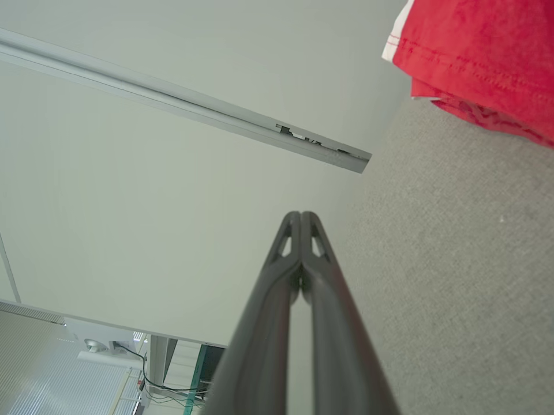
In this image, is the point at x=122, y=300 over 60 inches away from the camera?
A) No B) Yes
A) No
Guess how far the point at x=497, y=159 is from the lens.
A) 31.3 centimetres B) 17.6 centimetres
B) 17.6 centimetres
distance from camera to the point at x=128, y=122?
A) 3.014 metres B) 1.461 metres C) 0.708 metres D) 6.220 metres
C) 0.708 metres
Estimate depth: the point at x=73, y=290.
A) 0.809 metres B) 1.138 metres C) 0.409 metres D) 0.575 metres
B) 1.138 metres
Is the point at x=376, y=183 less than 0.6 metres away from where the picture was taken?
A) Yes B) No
A) Yes
